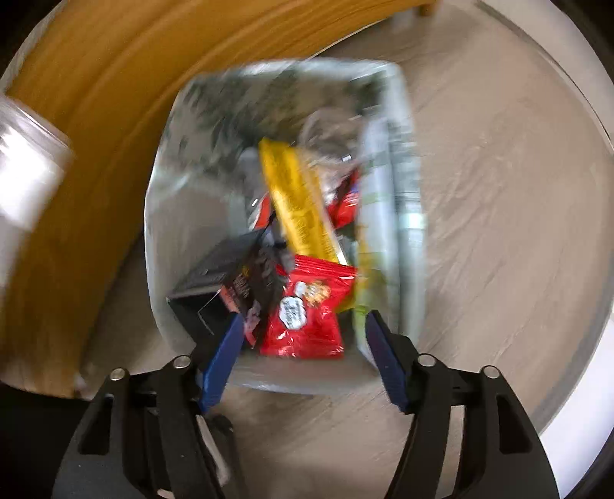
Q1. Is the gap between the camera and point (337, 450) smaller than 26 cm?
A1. no

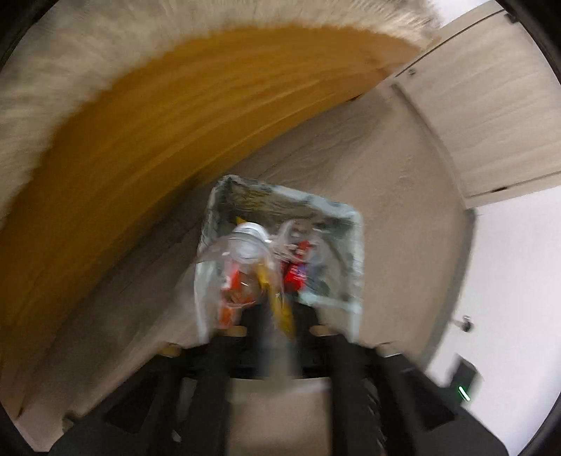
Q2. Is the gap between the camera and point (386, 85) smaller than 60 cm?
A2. no

